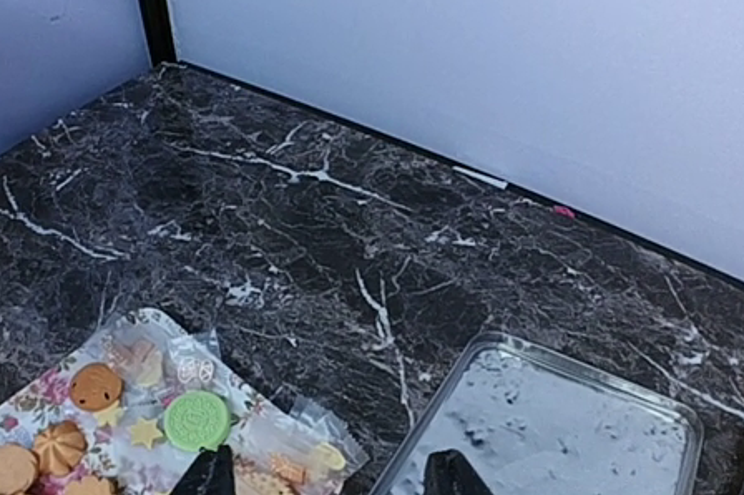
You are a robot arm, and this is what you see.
Which half of the photo would a careless crop have to discard to lose the green round cookie @ (198, 417), left or right? -> left
If x increases rightward in the image, is the image x of the tan cookie @ (9, 467) minus the image x of the green round cookie @ (198, 417) positive or negative? -> negative
